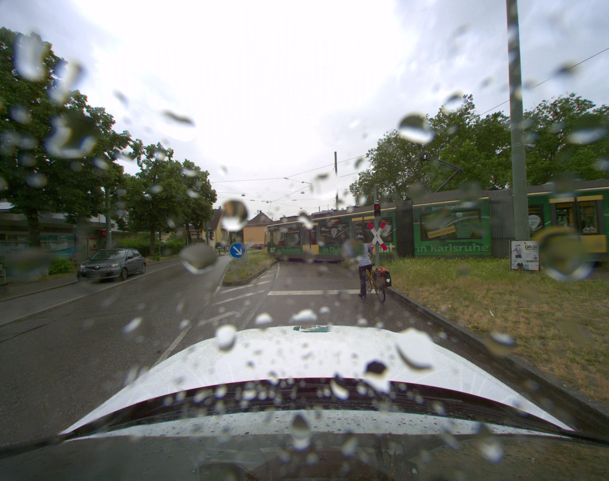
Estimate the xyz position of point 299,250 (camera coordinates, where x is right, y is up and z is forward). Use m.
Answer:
(-0.69, -0.82, 16.67)

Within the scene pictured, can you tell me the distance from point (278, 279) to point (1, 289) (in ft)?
31.1

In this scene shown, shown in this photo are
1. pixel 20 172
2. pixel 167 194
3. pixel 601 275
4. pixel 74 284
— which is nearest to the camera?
pixel 601 275

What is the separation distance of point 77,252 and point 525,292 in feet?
100

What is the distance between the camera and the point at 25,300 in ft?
23.7

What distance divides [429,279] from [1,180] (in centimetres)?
2049

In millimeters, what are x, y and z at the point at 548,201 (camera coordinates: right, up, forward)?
(9391, 1445, 8922)

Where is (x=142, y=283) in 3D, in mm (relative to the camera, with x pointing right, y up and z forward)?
(-7433, -1938, 10157)

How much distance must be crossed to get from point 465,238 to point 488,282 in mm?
4407

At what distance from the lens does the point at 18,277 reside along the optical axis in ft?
38.3

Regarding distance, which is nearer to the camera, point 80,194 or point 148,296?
point 148,296

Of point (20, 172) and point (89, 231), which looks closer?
point (20, 172)

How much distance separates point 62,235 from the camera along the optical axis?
19649 mm

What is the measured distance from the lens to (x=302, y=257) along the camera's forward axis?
1639 centimetres

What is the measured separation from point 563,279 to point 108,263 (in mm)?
16368

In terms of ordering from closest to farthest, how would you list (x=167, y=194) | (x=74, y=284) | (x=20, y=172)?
(x=74, y=284)
(x=20, y=172)
(x=167, y=194)

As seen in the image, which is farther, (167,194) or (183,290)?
(167,194)

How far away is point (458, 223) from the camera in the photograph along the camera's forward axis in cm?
1006

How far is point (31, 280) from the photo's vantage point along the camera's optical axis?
11.2 m

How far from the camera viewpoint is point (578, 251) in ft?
28.2

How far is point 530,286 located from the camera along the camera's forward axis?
18.5ft

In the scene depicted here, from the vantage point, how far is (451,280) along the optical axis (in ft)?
20.5

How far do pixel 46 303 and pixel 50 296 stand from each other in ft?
3.56
